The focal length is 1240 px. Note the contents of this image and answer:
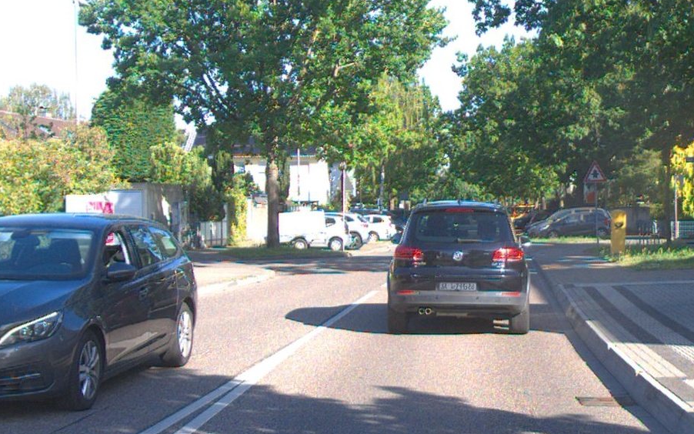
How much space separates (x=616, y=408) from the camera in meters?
10.1

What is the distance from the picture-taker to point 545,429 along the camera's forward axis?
9143 millimetres

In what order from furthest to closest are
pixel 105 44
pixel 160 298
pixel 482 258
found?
pixel 105 44 > pixel 482 258 > pixel 160 298

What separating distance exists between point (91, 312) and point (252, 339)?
17.0ft

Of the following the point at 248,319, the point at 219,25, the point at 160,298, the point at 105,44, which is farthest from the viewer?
the point at 219,25

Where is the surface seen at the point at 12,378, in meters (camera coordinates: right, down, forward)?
(-2.50, 1.16, 9.53)

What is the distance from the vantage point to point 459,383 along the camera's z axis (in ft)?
37.6

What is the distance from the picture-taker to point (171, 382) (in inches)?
452

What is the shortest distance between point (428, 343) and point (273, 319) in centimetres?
365

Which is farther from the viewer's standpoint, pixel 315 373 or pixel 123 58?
pixel 123 58

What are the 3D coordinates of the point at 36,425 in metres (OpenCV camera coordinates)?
(-2.22, 1.43, 9.12)

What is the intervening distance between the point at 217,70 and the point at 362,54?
5075 mm

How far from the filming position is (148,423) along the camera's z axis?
9.34m

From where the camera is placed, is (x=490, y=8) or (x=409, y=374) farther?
(x=490, y=8)

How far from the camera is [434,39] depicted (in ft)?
143

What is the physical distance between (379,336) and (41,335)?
6.58m

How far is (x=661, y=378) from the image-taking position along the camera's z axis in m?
10.5

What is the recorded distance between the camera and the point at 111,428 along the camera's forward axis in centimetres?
897

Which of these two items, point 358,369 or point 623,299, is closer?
point 358,369

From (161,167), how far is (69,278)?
52618mm

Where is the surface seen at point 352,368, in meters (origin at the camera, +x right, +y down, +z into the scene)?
(0.06, 1.45, 12.47)

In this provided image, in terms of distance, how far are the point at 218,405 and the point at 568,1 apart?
21.3 m

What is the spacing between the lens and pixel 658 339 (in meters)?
13.2
